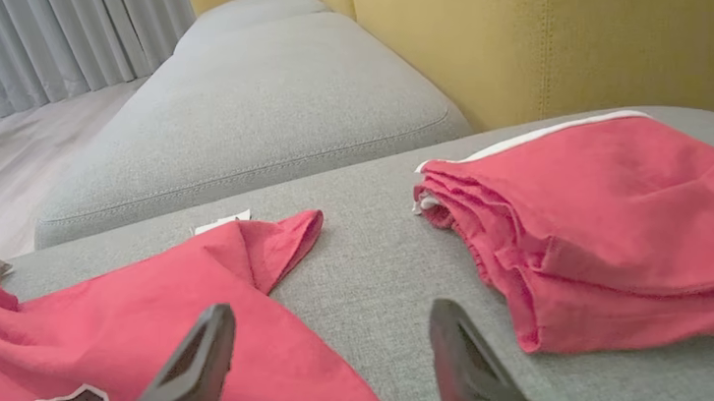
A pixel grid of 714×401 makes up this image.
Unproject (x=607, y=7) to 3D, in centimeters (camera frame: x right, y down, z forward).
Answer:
(23.9, -18.3, 50.8)

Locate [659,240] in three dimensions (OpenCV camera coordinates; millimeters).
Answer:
(113, 15, 186)

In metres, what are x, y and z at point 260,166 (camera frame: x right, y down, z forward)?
(-0.109, -0.037, 0.549)

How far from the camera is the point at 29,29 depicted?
3203 mm

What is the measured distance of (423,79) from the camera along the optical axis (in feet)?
2.303

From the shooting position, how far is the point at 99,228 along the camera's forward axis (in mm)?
537

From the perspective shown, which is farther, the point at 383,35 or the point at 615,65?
the point at 383,35

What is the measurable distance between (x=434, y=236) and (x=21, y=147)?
2.762m

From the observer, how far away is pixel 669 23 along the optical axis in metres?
0.519

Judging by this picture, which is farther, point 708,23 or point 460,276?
point 708,23

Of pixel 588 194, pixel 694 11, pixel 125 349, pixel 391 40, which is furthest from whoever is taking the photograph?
pixel 391 40

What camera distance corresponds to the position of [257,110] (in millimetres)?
633

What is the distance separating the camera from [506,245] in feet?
0.647

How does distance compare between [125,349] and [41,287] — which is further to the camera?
[41,287]

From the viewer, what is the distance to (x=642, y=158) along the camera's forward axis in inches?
10.10

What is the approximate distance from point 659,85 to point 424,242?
421mm

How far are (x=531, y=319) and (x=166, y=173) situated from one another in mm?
477

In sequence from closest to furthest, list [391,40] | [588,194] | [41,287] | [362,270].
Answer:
[588,194] → [362,270] → [41,287] → [391,40]

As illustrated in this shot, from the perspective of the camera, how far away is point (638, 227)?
0.190 meters

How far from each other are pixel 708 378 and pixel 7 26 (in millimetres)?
4034

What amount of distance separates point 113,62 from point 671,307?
379.8 cm

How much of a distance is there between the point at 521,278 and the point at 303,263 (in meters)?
0.119

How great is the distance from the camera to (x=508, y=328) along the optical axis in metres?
0.196
